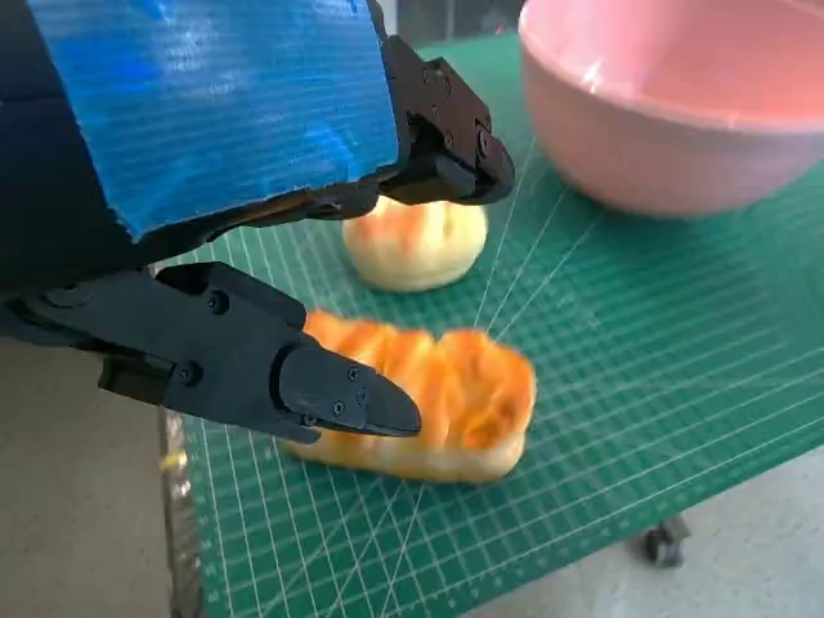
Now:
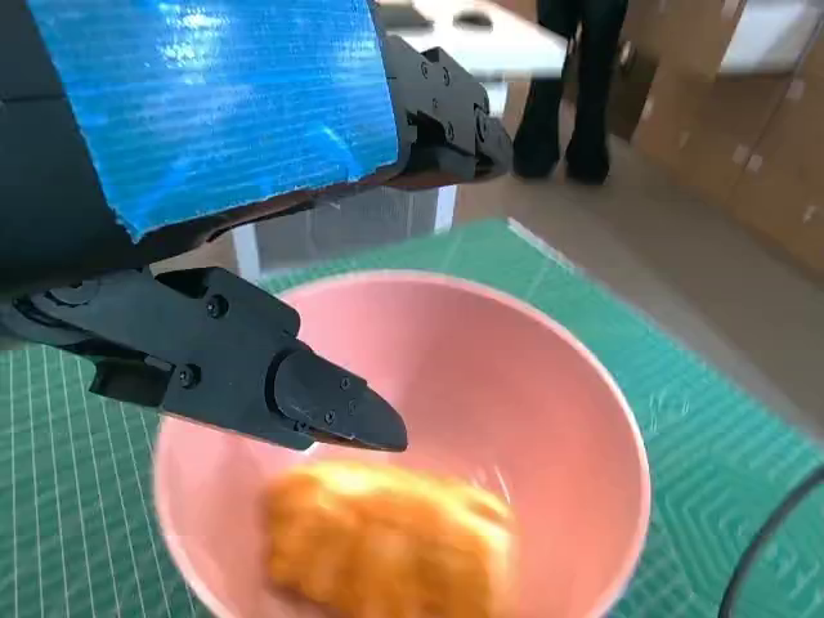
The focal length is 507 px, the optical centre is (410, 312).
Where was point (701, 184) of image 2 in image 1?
out of view
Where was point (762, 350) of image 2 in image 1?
out of view
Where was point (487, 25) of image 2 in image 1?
out of view
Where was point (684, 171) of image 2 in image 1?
out of view
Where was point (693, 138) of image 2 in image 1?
out of view
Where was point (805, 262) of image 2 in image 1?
out of view
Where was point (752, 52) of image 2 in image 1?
out of view
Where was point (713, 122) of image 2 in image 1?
out of view
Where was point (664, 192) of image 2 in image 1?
out of view
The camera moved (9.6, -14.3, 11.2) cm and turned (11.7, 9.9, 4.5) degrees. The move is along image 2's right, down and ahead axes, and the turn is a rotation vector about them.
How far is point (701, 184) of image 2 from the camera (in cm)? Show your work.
Same point in image 1: out of view, so can't triangulate
Depth by eye ≈ 210.2 cm
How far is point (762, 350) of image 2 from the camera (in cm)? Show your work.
Same point in image 1: out of view, so can't triangulate
Depth by eye ≈ 142.9 cm
